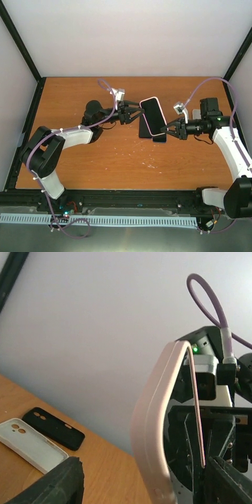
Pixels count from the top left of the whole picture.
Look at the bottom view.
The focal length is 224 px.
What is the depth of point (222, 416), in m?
0.224
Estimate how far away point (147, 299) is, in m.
0.614
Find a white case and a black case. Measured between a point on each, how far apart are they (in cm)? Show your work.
White case: pixel (28, 444), depth ≈ 45.6 cm
Black case: pixel (54, 428), depth ≈ 55.1 cm
Offset across the image ≈ 2.4 cm
Depth offset = 55.1 − 45.6 = 9.5 cm
Straight-line distance = √(offset across the image² + depth offset²) = √(2.4² + 9.5²) = 9.8 cm
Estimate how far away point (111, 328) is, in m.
0.637
